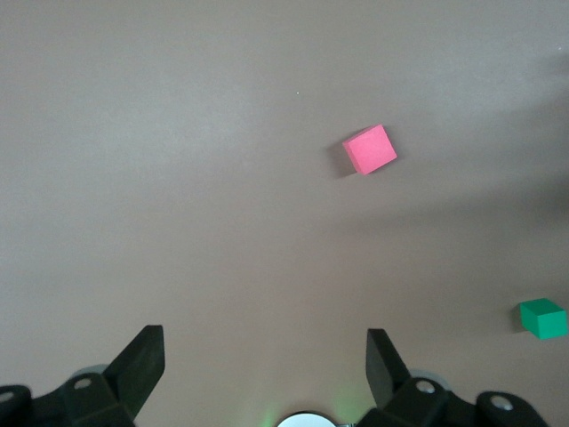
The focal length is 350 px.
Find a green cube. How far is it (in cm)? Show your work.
Pixel: (544, 318)
Endpoints: (540, 298), (547, 338)
Size in the image = sqrt((547 - 540)^2 + (338 - 298)^2) = 41 px
True size: about 7.1 cm
Depth = focal length * true size / size in the image = 350 * 7.1 / 41 = 60.6 cm
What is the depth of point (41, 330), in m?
0.692
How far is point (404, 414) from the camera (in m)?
0.090
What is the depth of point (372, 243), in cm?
63.9
